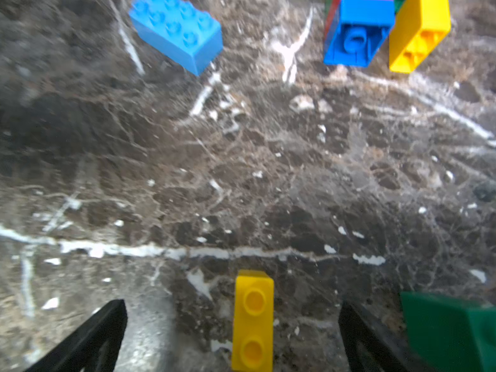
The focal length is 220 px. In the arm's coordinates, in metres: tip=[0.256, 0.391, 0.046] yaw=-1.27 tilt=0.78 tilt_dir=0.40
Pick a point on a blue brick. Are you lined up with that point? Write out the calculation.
Blue brick: at (182, 31)
Where the gripper would land if it went straight down: (232, 308)
Offset right in the picture: about -0.037 m
Offset up in the picture: about 0.162 m
Picture right, in the arm's axes = (cos(yaw), sin(yaw)) = (cos(-1.27), sin(-1.27)) = (0.296, -0.955)
Picture up, in the arm's axes = (-sin(yaw), cos(yaw)) = (0.955, 0.296)
Move = offset right * picture right + offset up * picture up = -0.037 * (0.296, -0.955) + 0.162 * (0.955, 0.296) = (0.144, 0.083) m
Goal = tip + move = (0.256, 0.391) + (0.144, 0.083) = (0.400, 0.474) m
Distance to move = sqrt(0.144^2 + 0.083^2) = 0.166 m
Lined up (within 0.02 m)? 0.166 >= 0.02, so no
